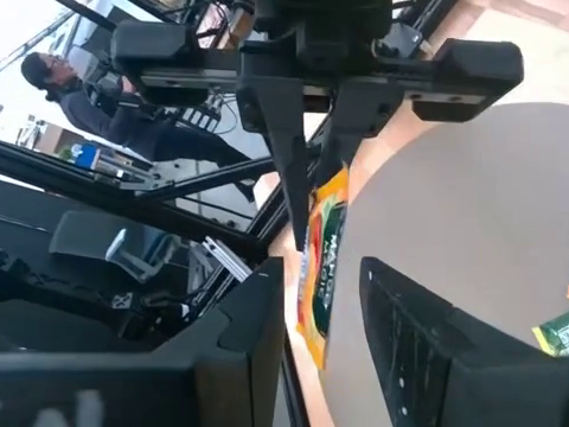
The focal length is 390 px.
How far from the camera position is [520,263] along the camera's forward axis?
31.4cm

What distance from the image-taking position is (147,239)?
2832 mm

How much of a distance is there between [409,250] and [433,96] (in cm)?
25.7

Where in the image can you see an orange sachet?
[321, 267]

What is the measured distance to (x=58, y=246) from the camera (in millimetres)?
2604

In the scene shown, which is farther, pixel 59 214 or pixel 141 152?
pixel 59 214

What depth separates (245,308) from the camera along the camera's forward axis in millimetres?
72

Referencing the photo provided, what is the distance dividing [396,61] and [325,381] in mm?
387

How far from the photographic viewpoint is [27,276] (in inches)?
27.79

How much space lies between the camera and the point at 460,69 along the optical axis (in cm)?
17.2

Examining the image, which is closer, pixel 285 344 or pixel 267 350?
pixel 267 350

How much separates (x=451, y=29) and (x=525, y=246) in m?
0.318

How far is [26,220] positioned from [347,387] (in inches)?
121.04

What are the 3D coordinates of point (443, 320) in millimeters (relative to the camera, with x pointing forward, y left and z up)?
(69, -29, -19)

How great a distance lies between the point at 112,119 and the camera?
6.667ft

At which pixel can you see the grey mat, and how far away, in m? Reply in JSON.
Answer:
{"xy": [483, 203], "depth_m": 0.365}

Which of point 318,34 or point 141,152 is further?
point 141,152

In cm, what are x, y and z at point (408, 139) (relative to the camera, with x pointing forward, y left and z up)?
(48.6, -15.7, 9.3)

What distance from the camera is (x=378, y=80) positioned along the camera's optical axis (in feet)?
0.578
